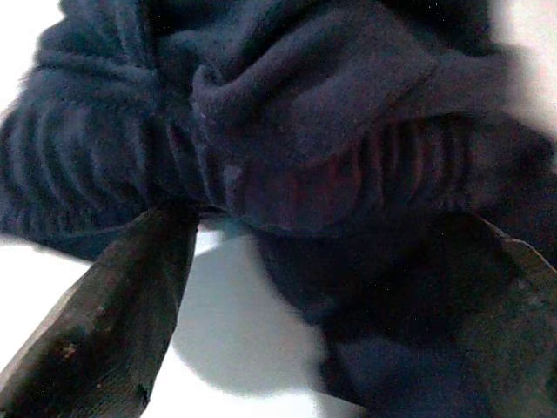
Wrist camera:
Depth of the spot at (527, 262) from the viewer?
6.7 centimeters
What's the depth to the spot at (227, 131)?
6.8 centimeters
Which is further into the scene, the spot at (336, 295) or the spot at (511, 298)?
the spot at (336, 295)
